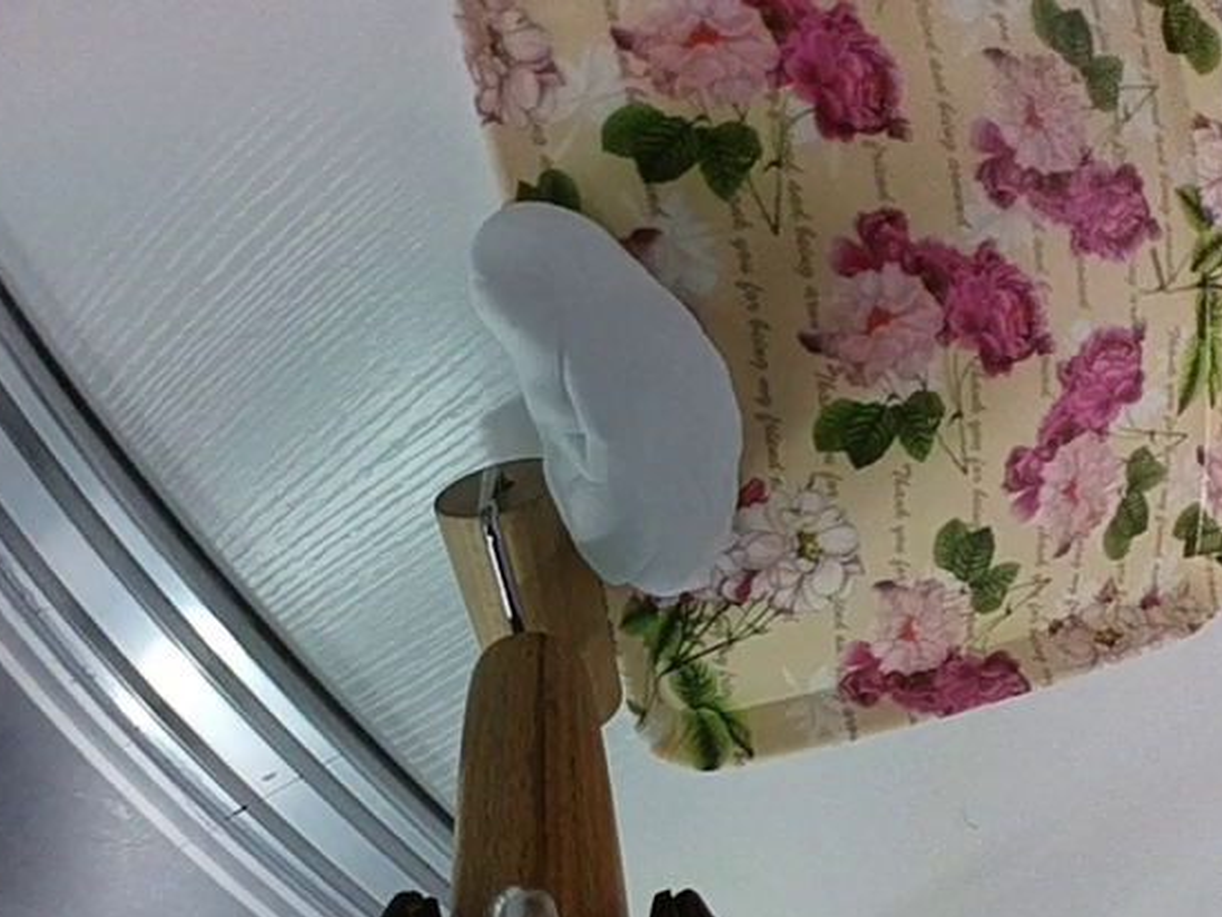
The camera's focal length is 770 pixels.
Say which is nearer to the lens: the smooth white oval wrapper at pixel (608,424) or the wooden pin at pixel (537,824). wooden pin
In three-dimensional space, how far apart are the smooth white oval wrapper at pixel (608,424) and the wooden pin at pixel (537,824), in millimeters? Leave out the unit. 82
